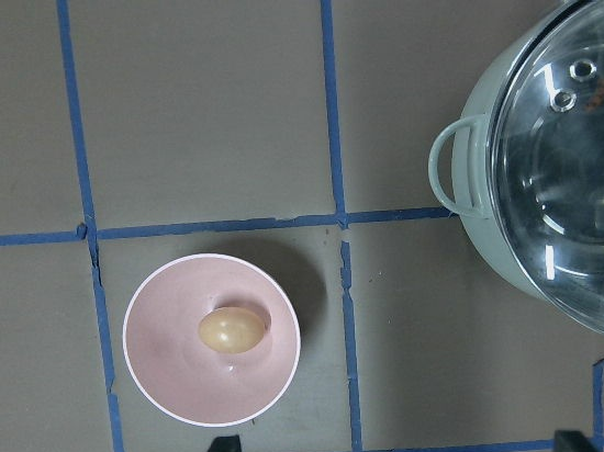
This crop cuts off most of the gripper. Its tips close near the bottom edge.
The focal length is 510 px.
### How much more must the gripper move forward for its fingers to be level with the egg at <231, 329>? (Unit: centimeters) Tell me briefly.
Estimated 28.9 centimeters.

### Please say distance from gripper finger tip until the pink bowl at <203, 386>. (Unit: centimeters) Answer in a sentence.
The pink bowl at <203, 386> is 34.9 centimeters away.

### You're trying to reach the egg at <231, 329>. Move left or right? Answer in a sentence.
That's left.

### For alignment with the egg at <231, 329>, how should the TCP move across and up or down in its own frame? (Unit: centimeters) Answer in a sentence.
Move the gripper 12.4 centimeters left and 3.3 centimeters down.

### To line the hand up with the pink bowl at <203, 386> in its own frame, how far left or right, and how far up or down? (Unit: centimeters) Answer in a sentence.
Shift 15.4 centimeters left and 8.9 centimeters down.

